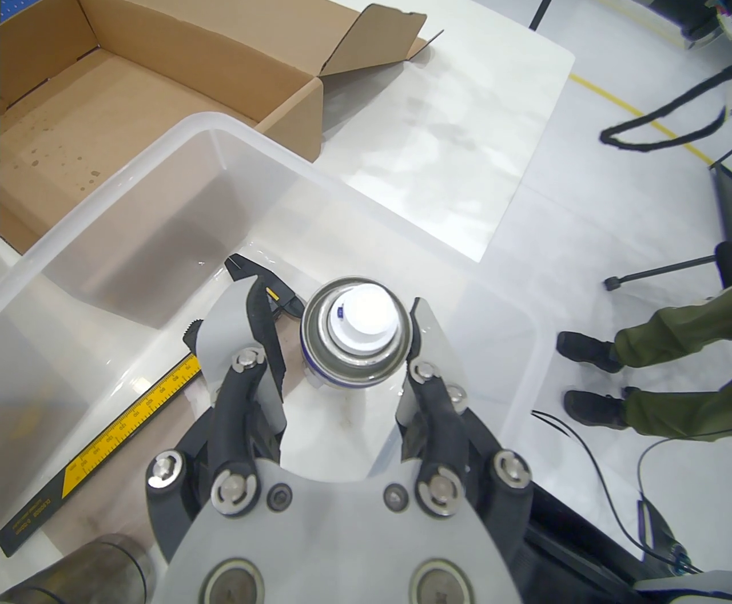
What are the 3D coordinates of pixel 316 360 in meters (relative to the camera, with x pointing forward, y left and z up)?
(0.097, 0.011, -0.020)

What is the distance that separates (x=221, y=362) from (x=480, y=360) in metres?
0.123

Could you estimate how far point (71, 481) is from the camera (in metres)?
0.145

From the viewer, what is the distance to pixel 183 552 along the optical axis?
0.161 feet

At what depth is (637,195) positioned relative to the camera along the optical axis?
136.9cm

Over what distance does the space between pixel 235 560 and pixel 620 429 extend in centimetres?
134.6

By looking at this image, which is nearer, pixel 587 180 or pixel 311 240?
pixel 311 240

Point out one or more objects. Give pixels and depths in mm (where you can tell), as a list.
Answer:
- clear plastic bin (189, 122)
- upright spray can (357, 332): 88 mm
- dark cylinder (86, 572): 110 mm

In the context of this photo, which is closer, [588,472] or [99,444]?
[99,444]

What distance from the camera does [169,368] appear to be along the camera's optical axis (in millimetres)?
181

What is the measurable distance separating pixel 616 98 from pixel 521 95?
2459 millimetres

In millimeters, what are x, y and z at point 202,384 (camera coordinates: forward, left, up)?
(178, 95, -52)

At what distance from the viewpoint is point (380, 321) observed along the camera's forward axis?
0.088m

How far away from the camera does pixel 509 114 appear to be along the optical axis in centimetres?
31.4

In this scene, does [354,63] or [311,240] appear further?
[354,63]

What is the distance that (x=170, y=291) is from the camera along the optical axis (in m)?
0.177

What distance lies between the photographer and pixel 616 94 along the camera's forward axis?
5.667 ft

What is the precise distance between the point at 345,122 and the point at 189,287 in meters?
0.225
